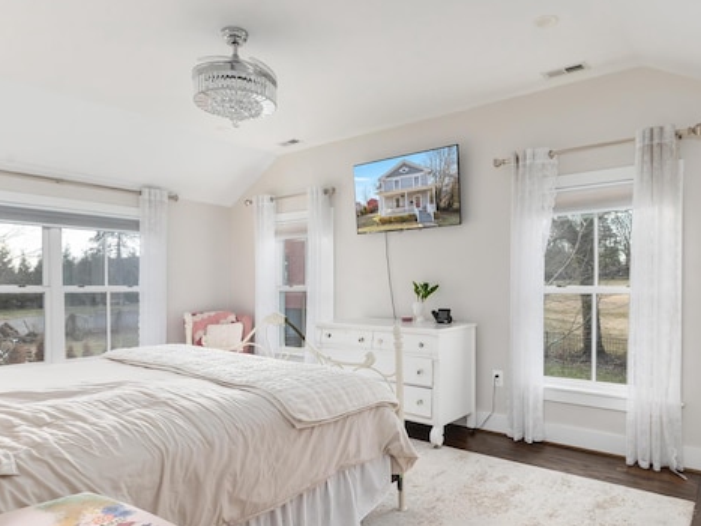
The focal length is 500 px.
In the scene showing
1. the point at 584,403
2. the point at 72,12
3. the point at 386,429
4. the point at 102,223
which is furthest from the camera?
the point at 102,223

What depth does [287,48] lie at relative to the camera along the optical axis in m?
3.12

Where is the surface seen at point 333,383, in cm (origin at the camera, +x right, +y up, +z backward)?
(-7, -53, -217)

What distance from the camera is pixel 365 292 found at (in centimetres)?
468

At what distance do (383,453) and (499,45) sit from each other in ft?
7.91

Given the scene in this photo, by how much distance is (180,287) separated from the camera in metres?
5.57

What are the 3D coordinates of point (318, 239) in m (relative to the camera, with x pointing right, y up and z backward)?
(-0.29, 0.22, -4.93)

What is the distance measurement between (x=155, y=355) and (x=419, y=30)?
7.61 ft

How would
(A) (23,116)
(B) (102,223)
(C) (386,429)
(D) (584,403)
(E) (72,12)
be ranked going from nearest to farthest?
1. (C) (386,429)
2. (E) (72,12)
3. (D) (584,403)
4. (A) (23,116)
5. (B) (102,223)

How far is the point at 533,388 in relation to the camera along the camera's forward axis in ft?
11.6

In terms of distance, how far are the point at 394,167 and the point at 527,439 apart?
2.45m

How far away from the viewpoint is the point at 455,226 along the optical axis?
13.3ft

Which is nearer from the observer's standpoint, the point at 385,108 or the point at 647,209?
the point at 647,209

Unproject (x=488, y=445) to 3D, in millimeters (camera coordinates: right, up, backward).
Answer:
(1006, -1324, -3517)

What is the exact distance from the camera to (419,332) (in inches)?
141

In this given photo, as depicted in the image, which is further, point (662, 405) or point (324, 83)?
point (324, 83)

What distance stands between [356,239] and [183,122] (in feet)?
5.99

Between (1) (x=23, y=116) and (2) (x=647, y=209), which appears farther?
(1) (x=23, y=116)

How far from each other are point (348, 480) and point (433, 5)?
2.33 metres

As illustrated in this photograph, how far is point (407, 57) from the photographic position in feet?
10.6

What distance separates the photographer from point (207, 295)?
5836mm

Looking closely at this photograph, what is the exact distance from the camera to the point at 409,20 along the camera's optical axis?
108 inches

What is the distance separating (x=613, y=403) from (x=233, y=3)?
10.9 feet
